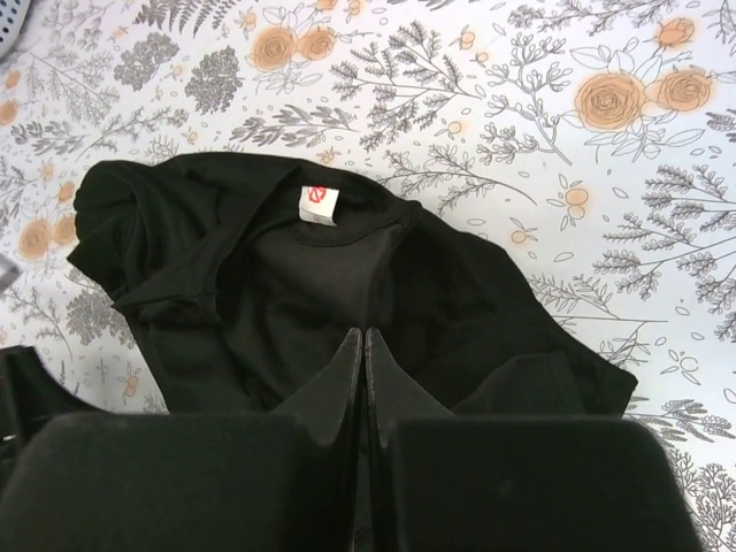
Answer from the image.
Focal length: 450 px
What's the depth to the black cloth at (288, 288) (metres)? Leave out the unit.
Answer:
0.310
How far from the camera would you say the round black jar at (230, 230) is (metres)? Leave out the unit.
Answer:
Not in this picture.
